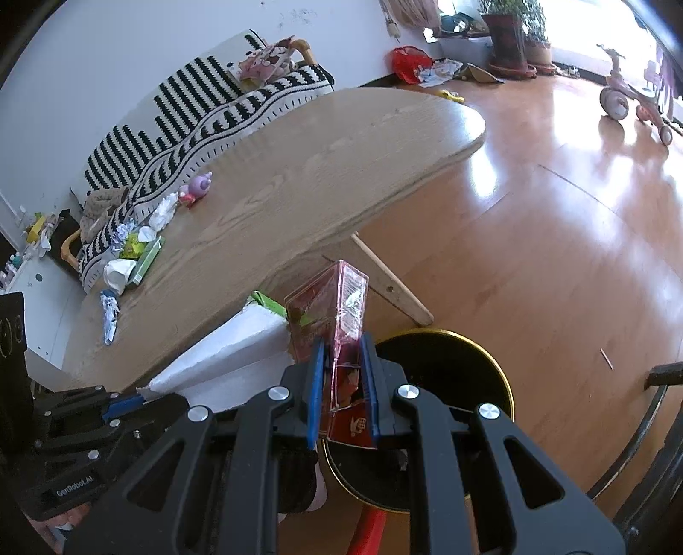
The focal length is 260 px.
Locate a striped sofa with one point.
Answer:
(205, 111)

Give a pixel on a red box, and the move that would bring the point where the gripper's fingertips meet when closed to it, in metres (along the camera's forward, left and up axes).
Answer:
[337,316], offset (0.000, 0.004, 0.018)

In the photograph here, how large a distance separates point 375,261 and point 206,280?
24.5 centimetres

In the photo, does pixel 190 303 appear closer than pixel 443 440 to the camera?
No

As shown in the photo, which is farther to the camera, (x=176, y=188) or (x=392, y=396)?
(x=176, y=188)

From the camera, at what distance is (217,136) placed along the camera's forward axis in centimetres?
89.9

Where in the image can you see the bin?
[469,371]

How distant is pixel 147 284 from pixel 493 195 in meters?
0.984

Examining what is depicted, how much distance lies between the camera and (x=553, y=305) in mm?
515

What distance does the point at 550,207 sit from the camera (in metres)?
0.656

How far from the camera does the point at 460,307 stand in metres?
0.619

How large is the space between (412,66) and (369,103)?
1.893 metres

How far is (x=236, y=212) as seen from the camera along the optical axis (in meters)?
0.322

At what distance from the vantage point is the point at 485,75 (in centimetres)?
126.8

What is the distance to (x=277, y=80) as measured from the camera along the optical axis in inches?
36.97

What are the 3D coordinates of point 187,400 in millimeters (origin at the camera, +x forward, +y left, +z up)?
(130, 97, -75)

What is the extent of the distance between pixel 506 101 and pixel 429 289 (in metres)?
1.450

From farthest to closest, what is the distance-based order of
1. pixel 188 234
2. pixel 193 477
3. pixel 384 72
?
1. pixel 384 72
2. pixel 188 234
3. pixel 193 477

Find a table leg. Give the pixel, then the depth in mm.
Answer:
(383,282), 451 mm

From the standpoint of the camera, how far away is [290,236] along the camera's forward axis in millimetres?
244

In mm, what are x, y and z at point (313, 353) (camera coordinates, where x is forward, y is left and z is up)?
(111, 13, -32)

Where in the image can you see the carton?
(230, 350)

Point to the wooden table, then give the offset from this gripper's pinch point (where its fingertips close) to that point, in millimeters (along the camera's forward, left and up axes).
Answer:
(299, 170), offset (191, 59, 179)
